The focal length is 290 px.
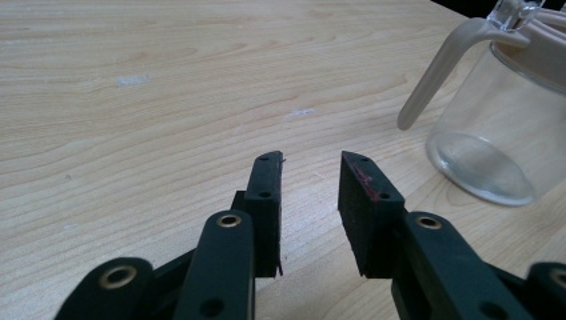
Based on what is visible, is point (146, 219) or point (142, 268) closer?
point (142, 268)

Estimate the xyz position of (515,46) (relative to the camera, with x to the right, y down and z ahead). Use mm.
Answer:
(113, -56, 140)

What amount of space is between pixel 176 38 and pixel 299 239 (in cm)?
22.5

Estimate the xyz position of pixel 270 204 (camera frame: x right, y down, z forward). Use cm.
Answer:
(-0.3, 1.1, 7.5)

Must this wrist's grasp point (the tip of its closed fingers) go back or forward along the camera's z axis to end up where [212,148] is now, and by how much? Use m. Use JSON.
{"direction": "forward", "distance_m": 0.062}

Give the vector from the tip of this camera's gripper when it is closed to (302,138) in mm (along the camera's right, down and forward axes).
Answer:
(3, -23, 83)

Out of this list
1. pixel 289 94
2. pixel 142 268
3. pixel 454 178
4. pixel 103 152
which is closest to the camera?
pixel 142 268

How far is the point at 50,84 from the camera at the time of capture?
19.1 cm

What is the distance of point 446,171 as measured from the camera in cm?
19.2

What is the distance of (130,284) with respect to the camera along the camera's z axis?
54mm

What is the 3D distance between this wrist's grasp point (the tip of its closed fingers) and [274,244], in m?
0.041

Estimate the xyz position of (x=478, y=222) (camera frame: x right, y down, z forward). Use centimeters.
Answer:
(11.5, 3.7, 17.0)

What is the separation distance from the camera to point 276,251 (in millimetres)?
79

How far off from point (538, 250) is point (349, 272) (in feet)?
0.386

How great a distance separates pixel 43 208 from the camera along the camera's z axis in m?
0.130

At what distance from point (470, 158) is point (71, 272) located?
21.4 centimetres

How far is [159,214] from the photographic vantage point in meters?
0.139

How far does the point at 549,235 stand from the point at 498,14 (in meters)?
0.133

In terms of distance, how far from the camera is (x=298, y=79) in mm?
252

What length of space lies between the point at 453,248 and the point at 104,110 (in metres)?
0.200

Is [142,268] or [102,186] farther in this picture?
[102,186]

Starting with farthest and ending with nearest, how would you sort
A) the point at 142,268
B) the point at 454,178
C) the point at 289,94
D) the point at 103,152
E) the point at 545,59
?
the point at 289,94 → the point at 454,178 → the point at 103,152 → the point at 545,59 → the point at 142,268

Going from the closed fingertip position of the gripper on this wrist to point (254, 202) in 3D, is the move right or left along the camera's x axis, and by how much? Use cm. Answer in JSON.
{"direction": "left", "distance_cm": 1.7}

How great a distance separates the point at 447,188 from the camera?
186 mm

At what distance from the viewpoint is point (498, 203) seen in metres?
0.182

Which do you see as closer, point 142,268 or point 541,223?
point 142,268

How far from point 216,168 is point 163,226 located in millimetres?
44
